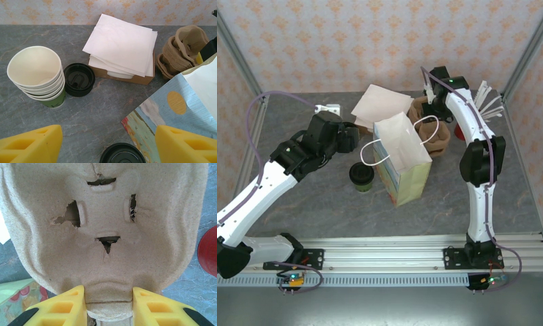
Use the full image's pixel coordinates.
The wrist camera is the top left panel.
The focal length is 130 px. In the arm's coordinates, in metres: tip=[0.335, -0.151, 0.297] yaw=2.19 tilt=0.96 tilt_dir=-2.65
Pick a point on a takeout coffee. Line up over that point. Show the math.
Takeout coffee: at (122, 157)
Spot straight below the gripper: (89, 148)
Gap right in the picture ≈ 0.052 m
Gap up in the picture ≈ -0.018 m
Picture right, in the arm's axes = (cos(yaw), sin(yaw)) = (cos(2.19), sin(2.19)) = (-0.580, 0.814)
Picture up, in the arm's axes = (-sin(yaw), cos(yaw)) = (-0.814, -0.580)
Move = gap right * picture right + gap up * picture up = 0.052 * (-0.580, 0.814) + (-0.018) * (-0.814, -0.580) = (-0.016, 0.053) m
New position = tip + move = (0.335, -0.151) + (-0.016, 0.053) = (0.319, -0.098) m
Distance to move = sqrt((-0.016)^2 + 0.053^2) = 0.055 m
Already lined up (within 0.02 m)? 0.055 >= 0.02, so no
